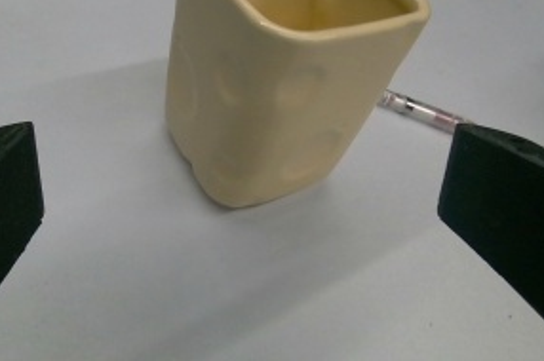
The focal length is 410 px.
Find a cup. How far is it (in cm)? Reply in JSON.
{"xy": [286, 67], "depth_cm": 14.1}
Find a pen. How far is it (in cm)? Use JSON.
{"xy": [423, 109], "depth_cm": 28.1}
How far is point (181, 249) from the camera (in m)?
0.196
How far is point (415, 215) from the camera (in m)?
0.232
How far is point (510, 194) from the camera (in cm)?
7.7
